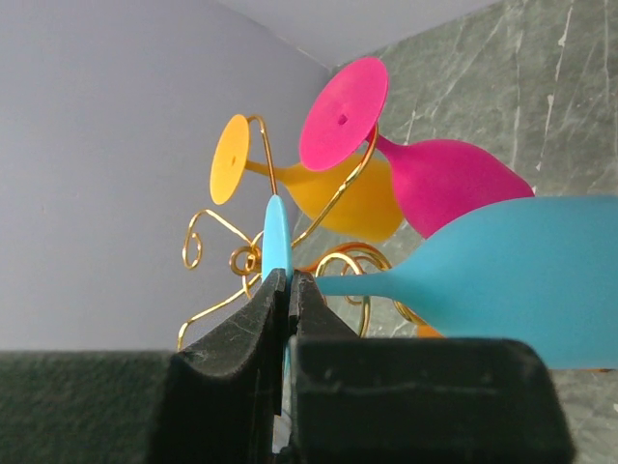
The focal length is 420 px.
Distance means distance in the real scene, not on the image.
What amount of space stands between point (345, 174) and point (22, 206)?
0.559 metres

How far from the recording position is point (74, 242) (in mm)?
688

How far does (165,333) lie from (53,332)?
183 mm

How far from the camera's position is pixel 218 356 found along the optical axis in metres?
0.076

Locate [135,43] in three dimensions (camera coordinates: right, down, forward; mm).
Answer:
(-300, -327, 718)

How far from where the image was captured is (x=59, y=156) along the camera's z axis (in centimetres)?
66.8

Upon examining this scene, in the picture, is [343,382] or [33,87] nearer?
[343,382]

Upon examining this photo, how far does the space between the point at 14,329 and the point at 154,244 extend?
24.8 centimetres

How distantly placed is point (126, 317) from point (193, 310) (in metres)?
0.122

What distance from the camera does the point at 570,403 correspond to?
1.325ft

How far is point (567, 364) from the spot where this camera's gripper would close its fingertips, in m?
0.121

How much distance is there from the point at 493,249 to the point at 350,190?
0.665 ft

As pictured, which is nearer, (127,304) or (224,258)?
(127,304)

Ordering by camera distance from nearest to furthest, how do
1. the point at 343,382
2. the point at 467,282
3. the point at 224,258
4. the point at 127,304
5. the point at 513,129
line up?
1. the point at 343,382
2. the point at 467,282
3. the point at 513,129
4. the point at 127,304
5. the point at 224,258

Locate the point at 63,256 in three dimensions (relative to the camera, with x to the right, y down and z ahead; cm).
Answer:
(-40.2, 4.0, 68.0)

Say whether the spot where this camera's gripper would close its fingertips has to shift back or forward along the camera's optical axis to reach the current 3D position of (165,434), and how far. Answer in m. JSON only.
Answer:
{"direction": "back", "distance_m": 0.117}

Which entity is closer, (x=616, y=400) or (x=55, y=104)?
(x=616, y=400)

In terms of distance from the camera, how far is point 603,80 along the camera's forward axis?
44.4 centimetres

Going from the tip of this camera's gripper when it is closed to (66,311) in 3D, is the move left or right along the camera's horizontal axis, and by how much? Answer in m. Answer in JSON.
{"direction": "left", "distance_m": 0.396}

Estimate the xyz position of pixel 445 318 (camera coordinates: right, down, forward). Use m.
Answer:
(0.056, 0.035, 0.172)

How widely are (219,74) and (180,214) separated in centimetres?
27.8

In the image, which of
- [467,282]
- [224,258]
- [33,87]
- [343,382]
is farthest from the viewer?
[224,258]

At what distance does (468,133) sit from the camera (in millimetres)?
576

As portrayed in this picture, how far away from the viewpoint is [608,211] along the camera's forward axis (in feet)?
0.587

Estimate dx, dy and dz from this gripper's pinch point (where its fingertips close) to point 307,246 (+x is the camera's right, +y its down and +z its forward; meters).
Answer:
(0.003, 0.010, 0.684)

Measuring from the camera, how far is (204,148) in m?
0.797

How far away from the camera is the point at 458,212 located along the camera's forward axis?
282 millimetres
